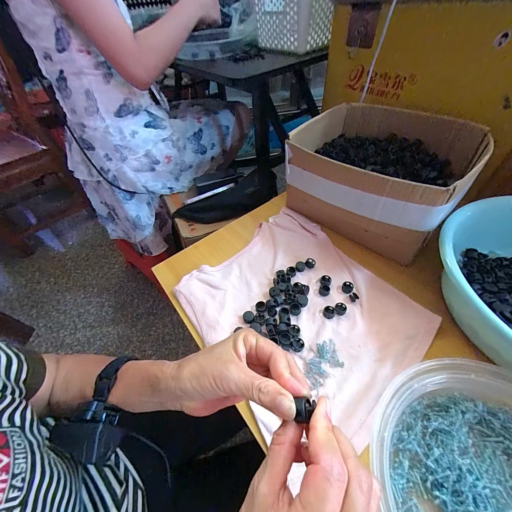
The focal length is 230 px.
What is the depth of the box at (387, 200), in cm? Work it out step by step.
Edges: (285, 149), (494, 149)
Real size ≈ 39.8 cm
Apparent size = 494 − 285 = 209 px
Distance = focal length × real size / apparent size = 230 × 39.8 / 209 = 43.8 cm
